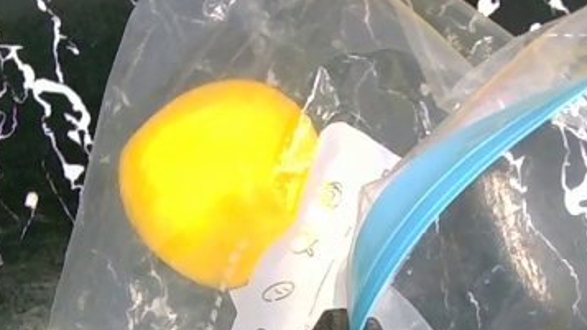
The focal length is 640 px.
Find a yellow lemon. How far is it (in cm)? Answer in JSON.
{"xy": [216, 168], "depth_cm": 25.5}
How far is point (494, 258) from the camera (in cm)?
30.5
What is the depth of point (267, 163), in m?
0.258
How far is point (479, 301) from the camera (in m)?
0.306
